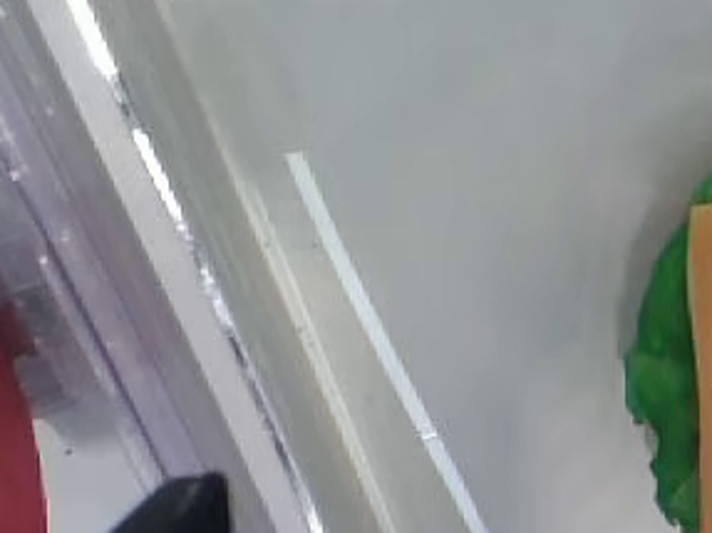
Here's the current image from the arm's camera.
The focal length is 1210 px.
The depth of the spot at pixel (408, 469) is 273 millimeters.
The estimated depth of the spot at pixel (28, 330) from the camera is 257 millimeters.
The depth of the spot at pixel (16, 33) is 238 millimeters.
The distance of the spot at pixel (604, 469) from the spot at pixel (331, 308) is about 75 millimeters.
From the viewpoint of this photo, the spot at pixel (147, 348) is 255 millimeters away.
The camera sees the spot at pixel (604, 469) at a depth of 276 millimeters.
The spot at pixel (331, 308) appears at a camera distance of 258 millimeters.
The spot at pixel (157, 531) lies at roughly 105 millimeters from the camera.
